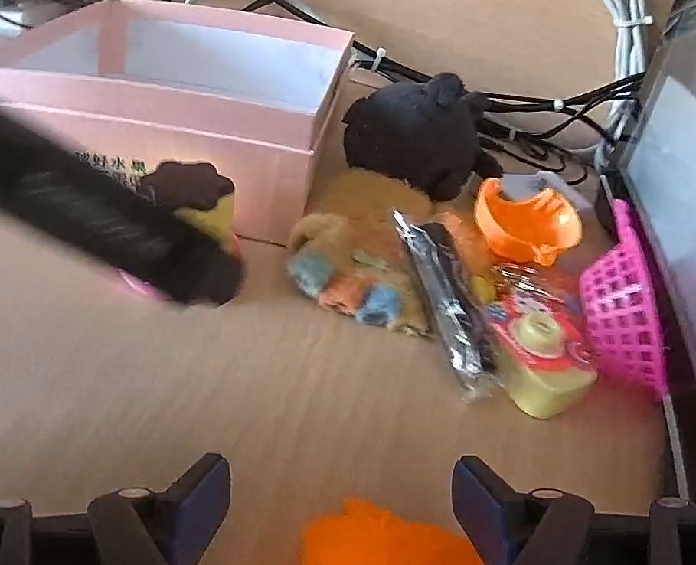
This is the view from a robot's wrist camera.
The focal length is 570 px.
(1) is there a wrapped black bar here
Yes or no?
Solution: Yes.
